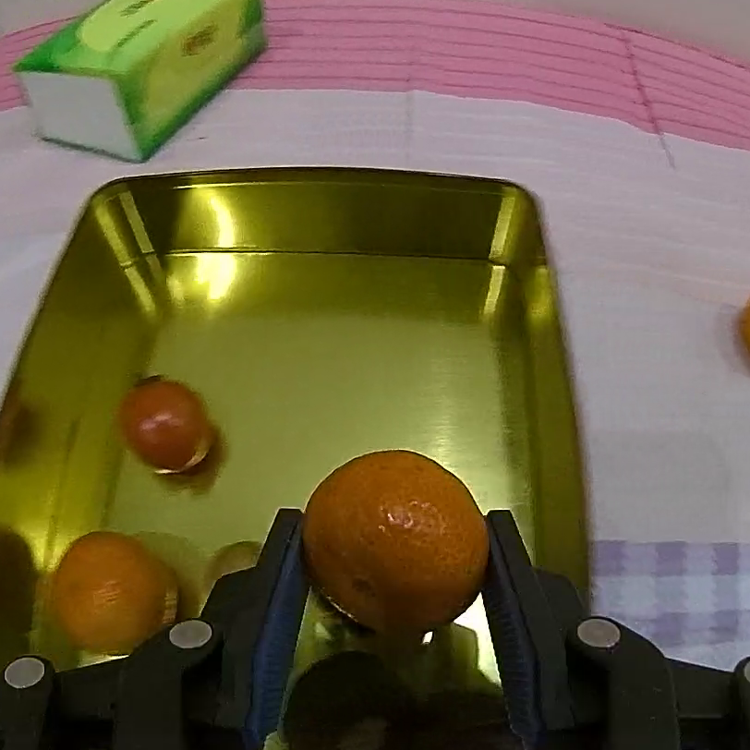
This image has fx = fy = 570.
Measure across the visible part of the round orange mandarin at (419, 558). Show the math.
Physical span: about 3.7 cm
Edge pixels: (312, 492), (478, 594)
Apparent span = sqrt((478 - 312)^2 + (594 - 492)^2) = 195 px
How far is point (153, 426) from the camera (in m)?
0.171
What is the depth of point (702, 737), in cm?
6.1
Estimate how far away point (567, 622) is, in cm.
8.0
